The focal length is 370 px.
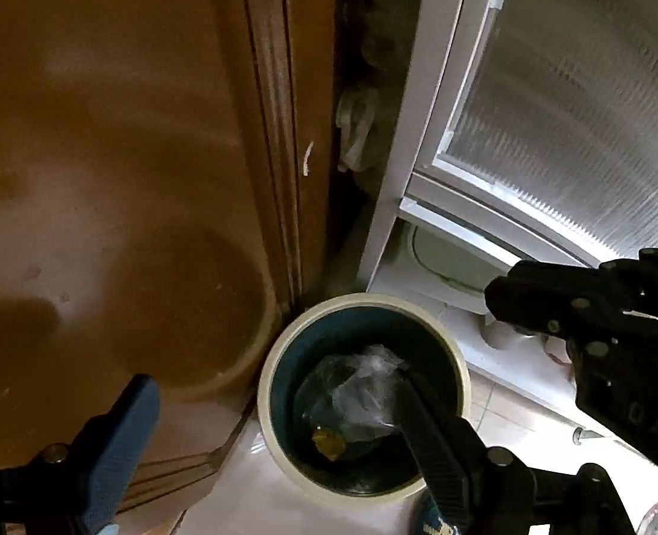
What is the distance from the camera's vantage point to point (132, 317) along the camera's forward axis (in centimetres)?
14.1

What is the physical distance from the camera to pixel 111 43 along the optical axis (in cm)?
7.0

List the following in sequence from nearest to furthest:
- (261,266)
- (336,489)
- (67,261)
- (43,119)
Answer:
(43,119), (67,261), (261,266), (336,489)

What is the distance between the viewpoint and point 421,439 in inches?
3.48

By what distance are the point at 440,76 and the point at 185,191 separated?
149mm

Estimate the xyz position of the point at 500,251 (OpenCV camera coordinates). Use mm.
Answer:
(138, -14, 272)

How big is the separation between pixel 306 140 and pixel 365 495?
331mm

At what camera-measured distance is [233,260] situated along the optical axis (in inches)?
8.55

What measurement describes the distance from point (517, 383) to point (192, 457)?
1.549 feet

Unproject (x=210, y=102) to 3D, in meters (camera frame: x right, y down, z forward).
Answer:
(-0.043, -0.063, 0.124)

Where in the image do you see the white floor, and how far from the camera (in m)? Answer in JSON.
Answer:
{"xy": [228, 532], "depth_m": 0.479}

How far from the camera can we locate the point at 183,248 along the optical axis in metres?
0.16

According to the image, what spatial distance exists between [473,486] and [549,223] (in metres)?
0.22

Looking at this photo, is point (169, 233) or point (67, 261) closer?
point (67, 261)

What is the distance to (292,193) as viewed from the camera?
0.819 feet

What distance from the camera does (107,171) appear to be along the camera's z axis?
93mm

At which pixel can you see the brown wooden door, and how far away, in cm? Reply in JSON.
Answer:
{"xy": [37, 178], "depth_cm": 6.9}

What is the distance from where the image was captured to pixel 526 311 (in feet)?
0.39

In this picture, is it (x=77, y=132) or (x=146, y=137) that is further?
(x=146, y=137)
